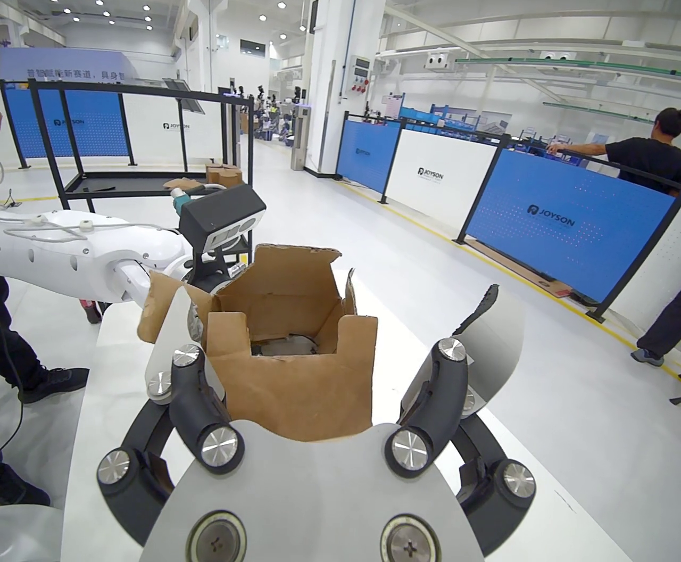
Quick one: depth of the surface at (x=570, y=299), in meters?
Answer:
approximately 2.132 m
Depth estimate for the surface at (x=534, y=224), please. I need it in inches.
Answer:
approximately 88.2 in
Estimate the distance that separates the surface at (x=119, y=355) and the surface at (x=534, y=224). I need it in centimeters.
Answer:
approximately 302.8 cm
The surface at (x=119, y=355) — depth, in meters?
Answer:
approximately 0.429 m
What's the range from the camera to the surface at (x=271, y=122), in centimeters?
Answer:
approximately 498.9 cm
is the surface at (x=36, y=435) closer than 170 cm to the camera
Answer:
yes
